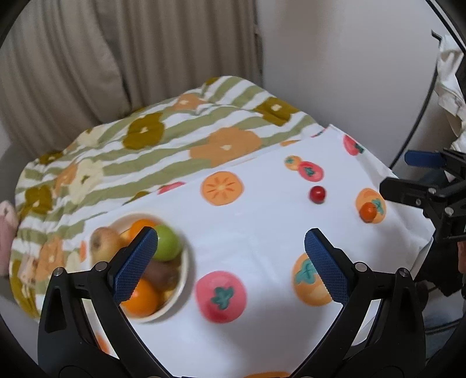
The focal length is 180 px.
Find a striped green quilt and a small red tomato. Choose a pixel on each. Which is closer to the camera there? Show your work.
Striped green quilt: at (227, 121), depth ≈ 79.8 cm
Small red tomato: at (317, 193), depth ≈ 30.2 cm
Compare the depths: 30.2 < 79.8
Closer: small red tomato
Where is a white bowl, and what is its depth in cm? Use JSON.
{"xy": [123, 223], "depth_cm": 28.9}
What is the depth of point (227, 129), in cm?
77.6
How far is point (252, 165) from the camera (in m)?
0.395
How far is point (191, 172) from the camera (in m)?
0.636
